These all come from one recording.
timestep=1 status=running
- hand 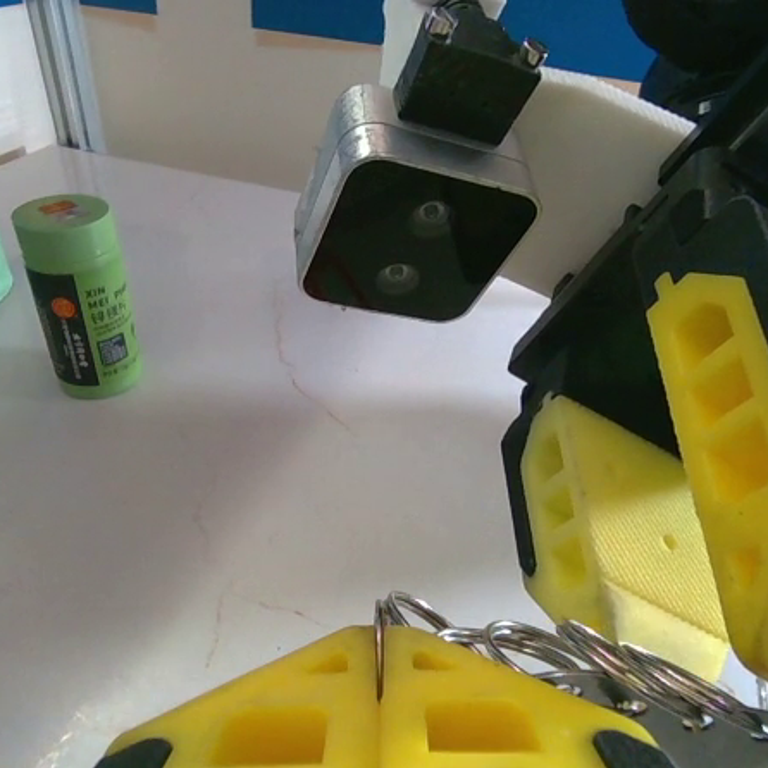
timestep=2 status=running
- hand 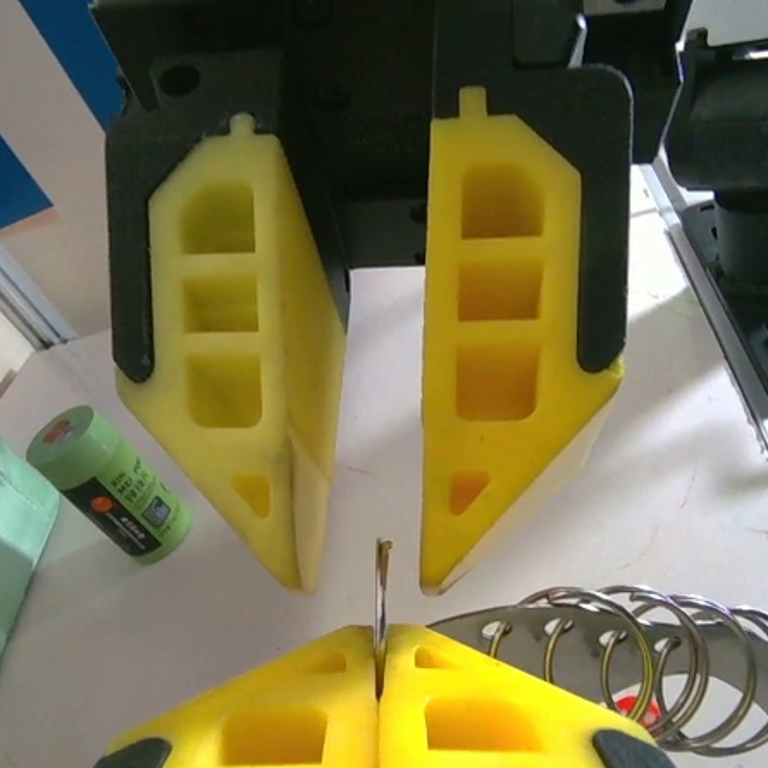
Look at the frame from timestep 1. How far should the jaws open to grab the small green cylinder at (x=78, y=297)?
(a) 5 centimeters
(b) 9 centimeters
a
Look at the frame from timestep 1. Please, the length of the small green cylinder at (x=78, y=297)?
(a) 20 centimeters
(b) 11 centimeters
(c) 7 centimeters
b
